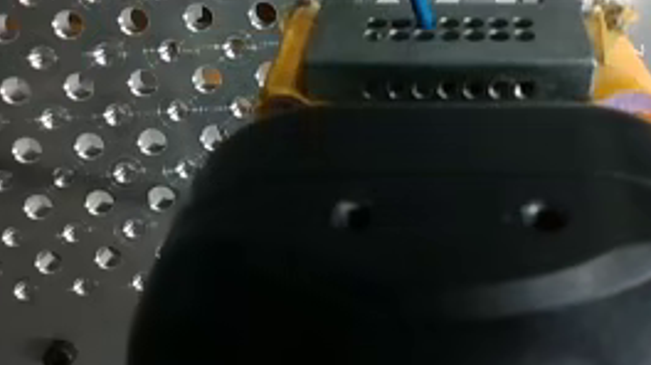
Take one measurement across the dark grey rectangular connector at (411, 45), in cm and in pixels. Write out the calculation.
Real span ~ 4.1 cm
Endpoints: (309, 45), (590, 45)
Apparent span = 590 - 309 = 281 px
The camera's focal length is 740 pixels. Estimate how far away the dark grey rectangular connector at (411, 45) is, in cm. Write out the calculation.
Depth = focal length * real span / apparent span = 740 * 4.1 / 281 = 10.8 cm
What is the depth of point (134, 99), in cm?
24.0
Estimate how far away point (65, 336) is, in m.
0.26
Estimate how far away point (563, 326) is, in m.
0.06
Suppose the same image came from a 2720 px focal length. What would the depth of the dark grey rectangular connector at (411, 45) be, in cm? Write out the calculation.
Depth = focal length * real span / apparent span = 2720 * 4.1 / 281 = 39.7 cm
